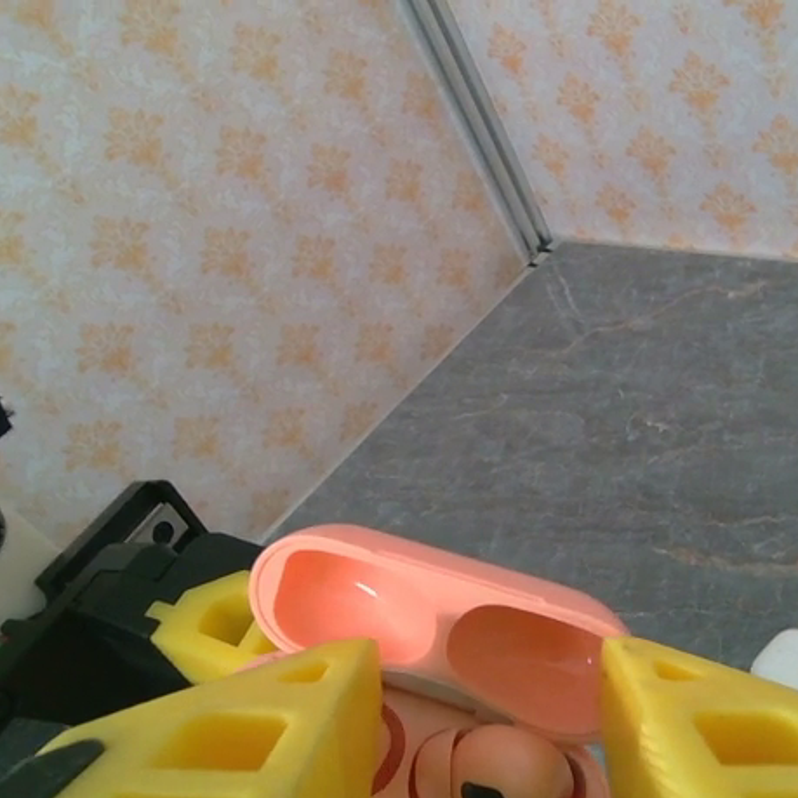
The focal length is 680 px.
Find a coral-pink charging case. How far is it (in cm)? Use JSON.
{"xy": [508, 642], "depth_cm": 10.0}
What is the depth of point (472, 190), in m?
0.840
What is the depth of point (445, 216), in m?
0.825
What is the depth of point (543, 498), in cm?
55.4
